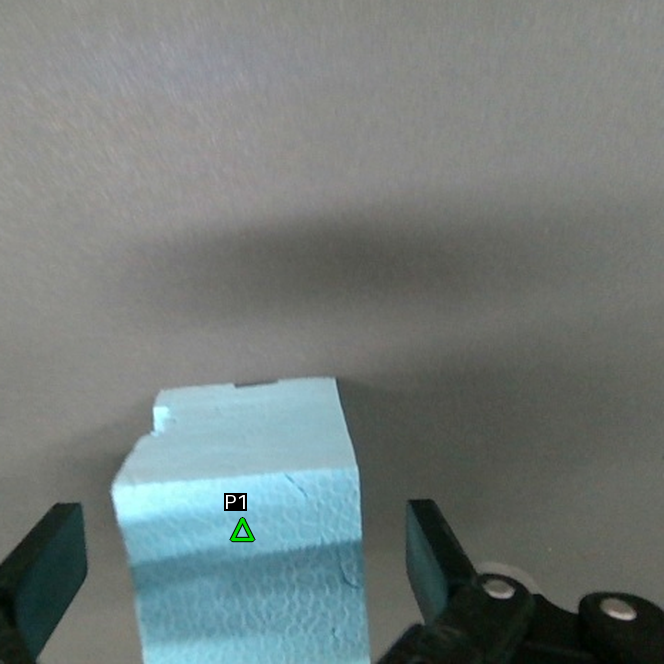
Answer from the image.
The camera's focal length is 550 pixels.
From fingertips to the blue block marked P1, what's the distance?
approx. 4.5 cm
